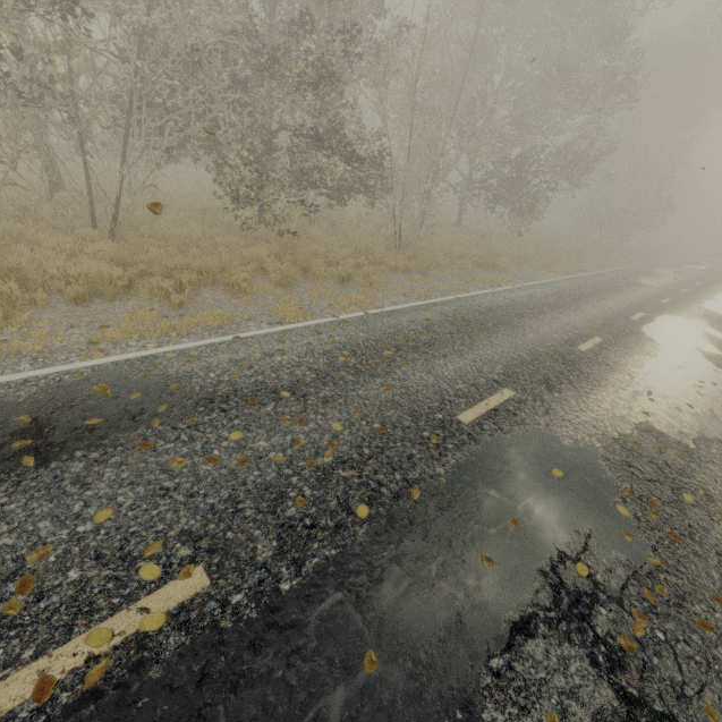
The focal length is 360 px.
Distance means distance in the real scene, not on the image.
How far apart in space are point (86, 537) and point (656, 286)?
2338 centimetres

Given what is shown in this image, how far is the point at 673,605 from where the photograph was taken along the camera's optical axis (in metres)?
3.19

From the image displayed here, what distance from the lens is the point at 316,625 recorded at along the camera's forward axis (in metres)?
2.51

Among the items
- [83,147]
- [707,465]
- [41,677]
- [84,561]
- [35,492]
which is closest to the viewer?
[41,677]

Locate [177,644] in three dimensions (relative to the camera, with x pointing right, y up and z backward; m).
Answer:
(-1.16, -1.78, -2.28)

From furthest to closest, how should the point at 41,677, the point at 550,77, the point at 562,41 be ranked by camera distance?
the point at 550,77 > the point at 562,41 > the point at 41,677

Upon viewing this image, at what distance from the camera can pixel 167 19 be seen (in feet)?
31.3

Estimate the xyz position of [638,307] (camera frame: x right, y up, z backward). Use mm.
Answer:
(9998, 1917, -13071)

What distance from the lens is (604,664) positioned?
2.66 meters

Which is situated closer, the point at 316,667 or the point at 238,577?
the point at 316,667

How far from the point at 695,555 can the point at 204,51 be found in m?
13.3

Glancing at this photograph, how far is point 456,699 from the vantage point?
2.31 metres

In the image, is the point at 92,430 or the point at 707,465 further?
the point at 707,465

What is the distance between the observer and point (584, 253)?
85.0ft

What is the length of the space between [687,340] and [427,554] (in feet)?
38.6

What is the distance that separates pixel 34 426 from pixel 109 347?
210 centimetres

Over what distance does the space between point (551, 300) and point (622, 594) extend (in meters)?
10.3

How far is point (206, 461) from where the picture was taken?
3.56 metres

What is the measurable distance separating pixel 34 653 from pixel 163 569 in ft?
2.40

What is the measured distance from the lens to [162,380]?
469 centimetres

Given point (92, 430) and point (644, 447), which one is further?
point (644, 447)

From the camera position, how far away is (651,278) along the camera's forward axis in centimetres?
2036

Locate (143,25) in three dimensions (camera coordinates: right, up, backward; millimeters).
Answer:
(-4827, 7443, -8052)
